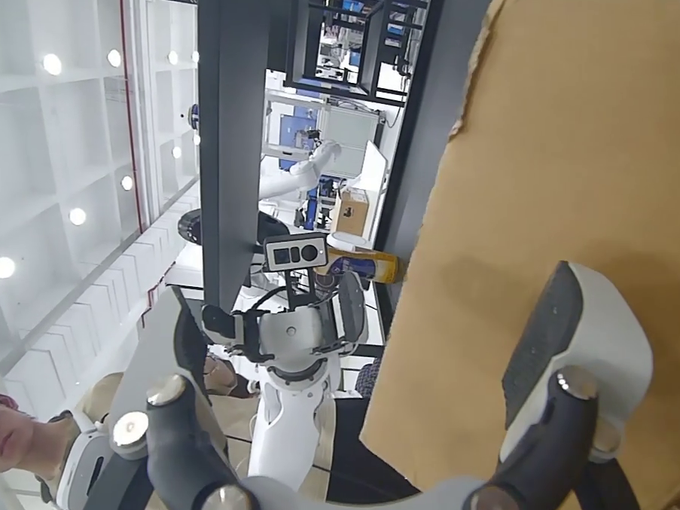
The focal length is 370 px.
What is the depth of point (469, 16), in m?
0.479
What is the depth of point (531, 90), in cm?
11.4
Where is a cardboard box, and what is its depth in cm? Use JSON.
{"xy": [350, 209], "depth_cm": 177.0}
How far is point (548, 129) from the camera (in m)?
0.113
